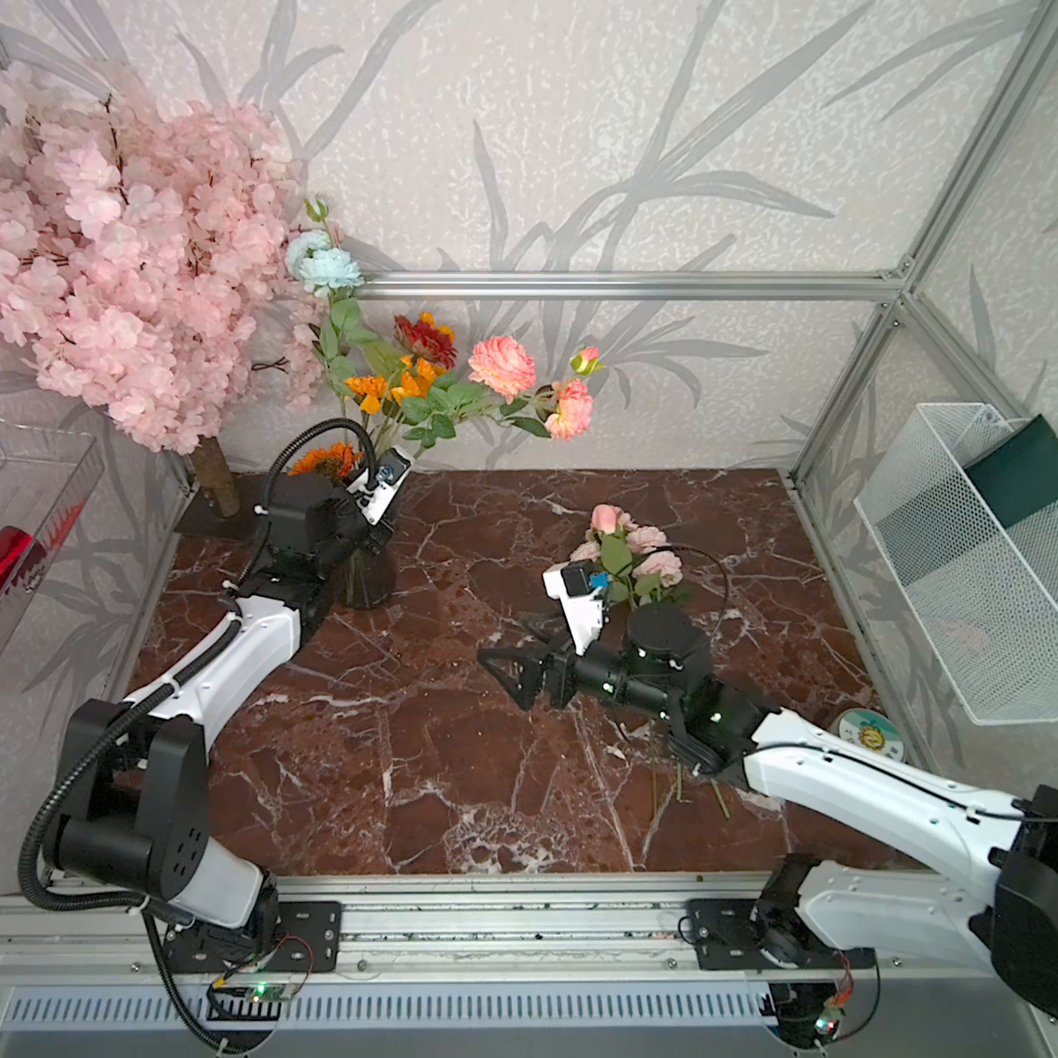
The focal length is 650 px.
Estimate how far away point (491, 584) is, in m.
1.07
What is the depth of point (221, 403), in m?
0.94
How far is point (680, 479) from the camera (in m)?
1.24
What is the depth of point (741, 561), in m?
1.11
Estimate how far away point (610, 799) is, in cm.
85.4
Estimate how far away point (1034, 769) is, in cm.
77.6
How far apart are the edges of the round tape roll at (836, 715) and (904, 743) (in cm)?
8.3
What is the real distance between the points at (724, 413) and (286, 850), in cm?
100.0
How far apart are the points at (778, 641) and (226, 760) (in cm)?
83.4
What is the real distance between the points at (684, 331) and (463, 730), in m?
0.72
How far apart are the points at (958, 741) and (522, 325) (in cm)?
86.7
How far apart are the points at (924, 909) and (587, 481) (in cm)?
82.2
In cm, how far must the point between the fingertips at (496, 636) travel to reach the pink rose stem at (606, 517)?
39.5
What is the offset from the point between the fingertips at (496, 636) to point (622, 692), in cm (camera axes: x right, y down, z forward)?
12.0, 4.2, -8.8
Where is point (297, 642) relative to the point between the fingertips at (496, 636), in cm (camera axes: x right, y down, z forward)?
-19.8, -1.1, -10.2
